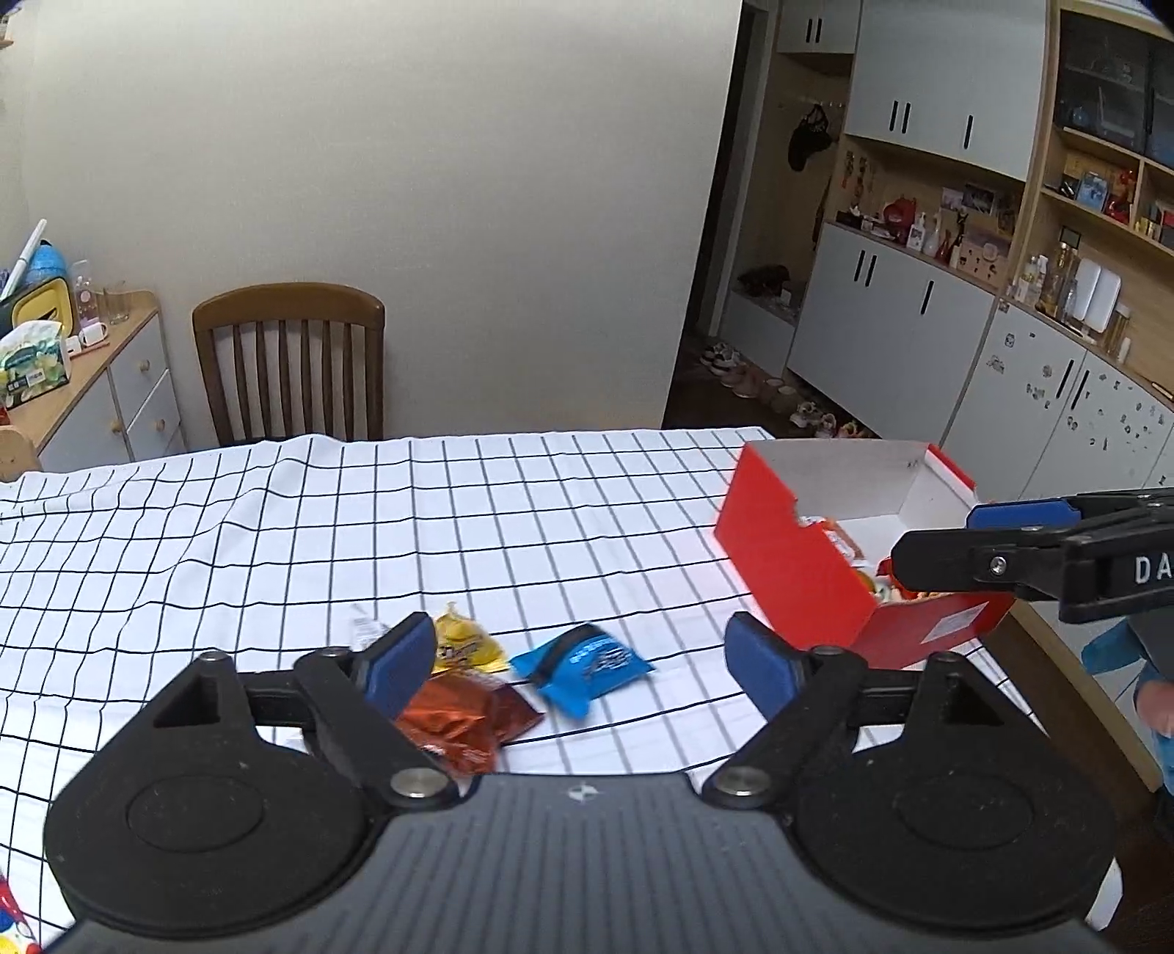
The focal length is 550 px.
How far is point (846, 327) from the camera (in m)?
2.197
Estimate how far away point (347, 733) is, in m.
0.067
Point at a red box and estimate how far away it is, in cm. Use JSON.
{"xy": [878, 488], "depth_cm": 56.2}
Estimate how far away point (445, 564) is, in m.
0.447
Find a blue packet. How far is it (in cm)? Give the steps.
Pixel: (580, 664)
Endpoints: (540, 693), (617, 640)
Apparent size = sqrt((617 - 540)^2 + (693 - 640)^2) = 93 px
True size ≈ 6.2 cm
Distance = focal length * true size / apparent size = 550 * 6.2 / 93 = 36.7 cm
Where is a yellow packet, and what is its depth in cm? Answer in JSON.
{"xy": [462, 641], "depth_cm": 35.0}
